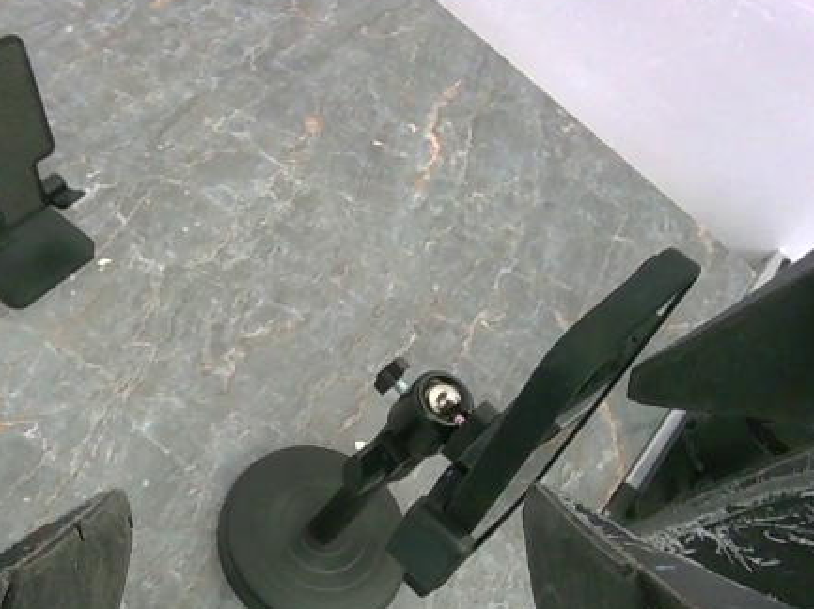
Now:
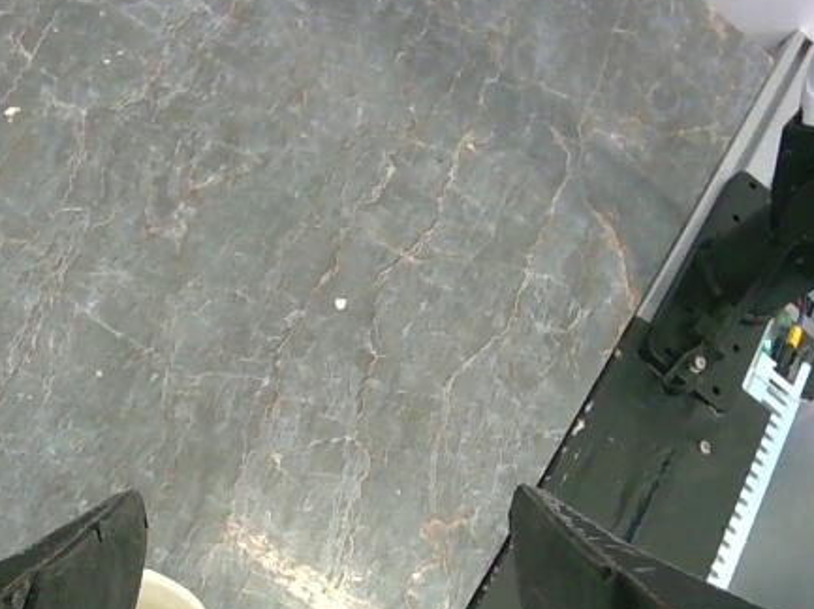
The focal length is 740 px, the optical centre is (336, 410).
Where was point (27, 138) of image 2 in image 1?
[113, 284]
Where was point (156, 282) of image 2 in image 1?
[204, 411]
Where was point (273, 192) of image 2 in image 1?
[311, 346]
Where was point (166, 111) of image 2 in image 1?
[229, 272]
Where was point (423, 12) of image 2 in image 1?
[451, 211]
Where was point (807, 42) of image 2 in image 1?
[786, 260]
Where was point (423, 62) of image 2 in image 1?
[448, 251]
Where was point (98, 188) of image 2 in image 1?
[165, 329]
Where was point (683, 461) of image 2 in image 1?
out of view
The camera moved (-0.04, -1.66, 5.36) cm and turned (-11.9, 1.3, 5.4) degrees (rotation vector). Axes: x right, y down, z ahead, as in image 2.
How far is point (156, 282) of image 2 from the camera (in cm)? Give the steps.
In image 1: (204, 411)
Lens distortion: small
With the camera's turn undone = (204, 411) rotated by (11.9, -1.3, -5.4) degrees = (177, 269)
Shift in x = 177 − 156 = 21 px
Pixels from centre = 177 − 336 = -159 px
Depth = (focal length × move right − pixels from centre × move ahead) / shift = (740 × (-0.04) − (-159) × 5.36) / 21 = (-29.6 − (-852.24)) / 21 = 822.64 / 21 = 39.2 cm
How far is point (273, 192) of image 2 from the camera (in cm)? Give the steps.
In image 1: (311, 346)
Lens distortion: small
With the camera's turn undone = (311, 346) rotated by (11.9, -1.3, -5.4) degrees = (279, 190)
Shift in x = 279 − 273 = 6 px, too small to triangulate
Depth by eye ≈ 42.3 cm
